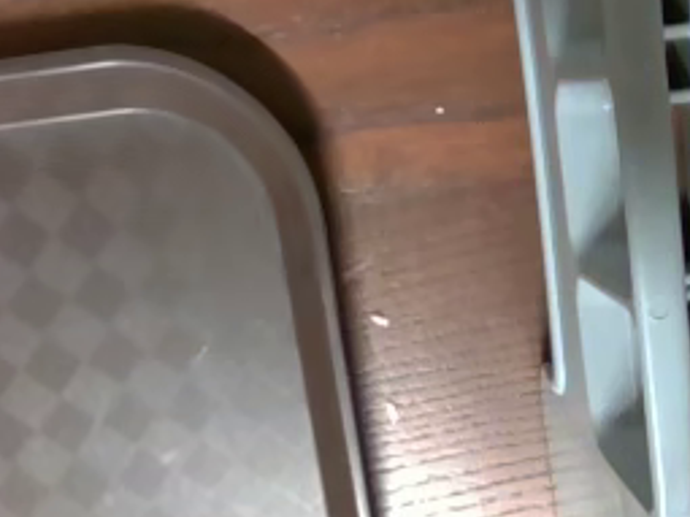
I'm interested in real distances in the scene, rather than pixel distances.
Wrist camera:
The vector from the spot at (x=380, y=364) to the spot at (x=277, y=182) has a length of 0.057 m.
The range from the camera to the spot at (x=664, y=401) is 0.140 m.
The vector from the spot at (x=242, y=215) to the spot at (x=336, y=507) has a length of 0.088 m.
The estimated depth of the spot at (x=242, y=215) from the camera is 0.242 m.
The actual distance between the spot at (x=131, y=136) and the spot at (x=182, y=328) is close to 0.053 m.
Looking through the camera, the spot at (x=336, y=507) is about 0.253 m away.
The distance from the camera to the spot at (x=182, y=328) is 0.248 m.
